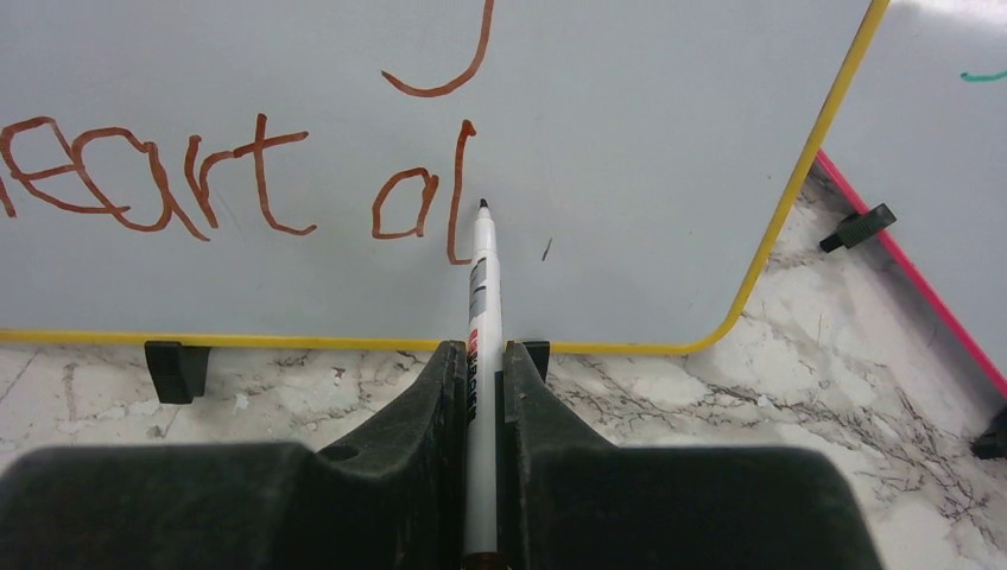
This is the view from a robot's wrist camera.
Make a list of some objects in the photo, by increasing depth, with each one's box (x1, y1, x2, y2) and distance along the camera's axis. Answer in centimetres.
whiteboard with yellow edge: [0, 0, 885, 353]; 18.7 cm
black clip: [145, 341, 211, 404]; 21.9 cm
black clip: [520, 341, 551, 381]; 24.2 cm
black clip: [819, 203, 897, 253]; 30.8 cm

